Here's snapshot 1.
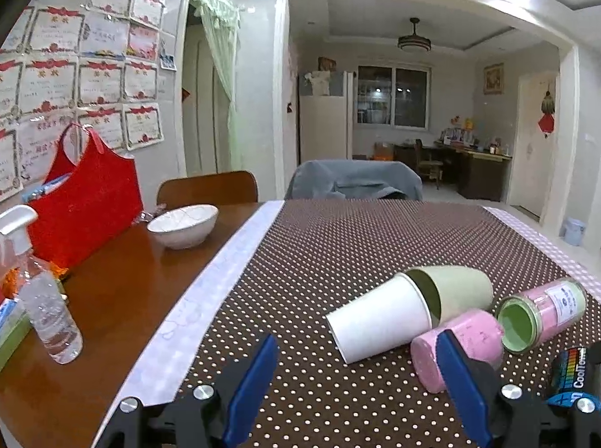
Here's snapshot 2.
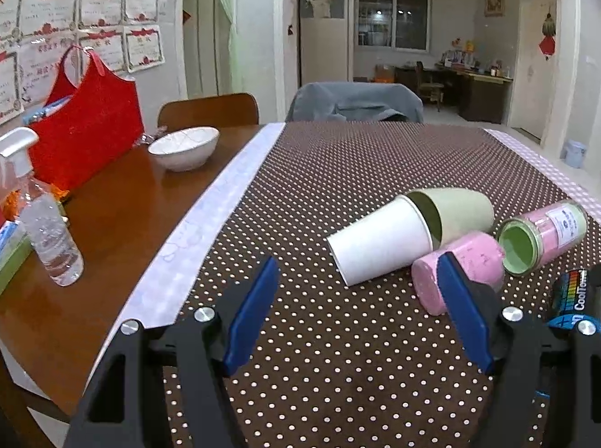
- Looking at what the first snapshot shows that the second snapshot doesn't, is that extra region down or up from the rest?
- up
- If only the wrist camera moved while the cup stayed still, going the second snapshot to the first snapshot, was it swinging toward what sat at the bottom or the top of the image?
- the top
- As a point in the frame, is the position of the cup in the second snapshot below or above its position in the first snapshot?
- above
